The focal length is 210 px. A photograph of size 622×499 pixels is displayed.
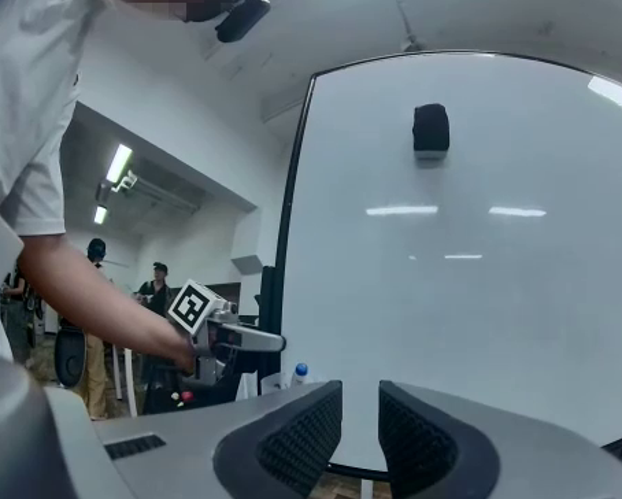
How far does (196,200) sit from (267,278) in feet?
13.192

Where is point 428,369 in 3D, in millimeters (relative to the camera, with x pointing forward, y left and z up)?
(208, -146, -154)

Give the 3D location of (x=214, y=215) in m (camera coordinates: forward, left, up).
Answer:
(3.266, 1.519, 0.541)

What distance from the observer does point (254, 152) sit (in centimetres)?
225.9

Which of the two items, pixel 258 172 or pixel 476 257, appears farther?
pixel 258 172

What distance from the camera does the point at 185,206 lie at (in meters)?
3.710

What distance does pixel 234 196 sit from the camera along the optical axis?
209.7cm

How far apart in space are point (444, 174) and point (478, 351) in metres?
0.267

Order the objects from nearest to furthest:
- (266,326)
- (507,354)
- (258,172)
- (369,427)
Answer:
(507,354), (369,427), (266,326), (258,172)

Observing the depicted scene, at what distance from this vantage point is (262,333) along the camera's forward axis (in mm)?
281

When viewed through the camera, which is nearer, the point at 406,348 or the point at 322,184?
the point at 406,348

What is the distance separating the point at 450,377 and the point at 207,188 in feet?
7.445

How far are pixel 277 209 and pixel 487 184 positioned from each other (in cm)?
226.1

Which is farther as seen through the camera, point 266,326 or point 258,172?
point 258,172

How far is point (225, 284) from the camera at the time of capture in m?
2.621

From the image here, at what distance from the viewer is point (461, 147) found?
27.7cm

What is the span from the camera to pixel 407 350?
0.229 m

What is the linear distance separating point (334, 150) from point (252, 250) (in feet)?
5.973

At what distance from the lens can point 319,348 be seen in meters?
0.286

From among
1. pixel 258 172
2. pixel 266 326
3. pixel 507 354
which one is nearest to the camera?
pixel 507 354

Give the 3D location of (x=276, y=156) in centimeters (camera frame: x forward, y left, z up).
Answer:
(253.6, 45.0, 113.1)

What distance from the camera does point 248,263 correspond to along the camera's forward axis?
2180mm

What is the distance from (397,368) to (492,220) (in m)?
0.251
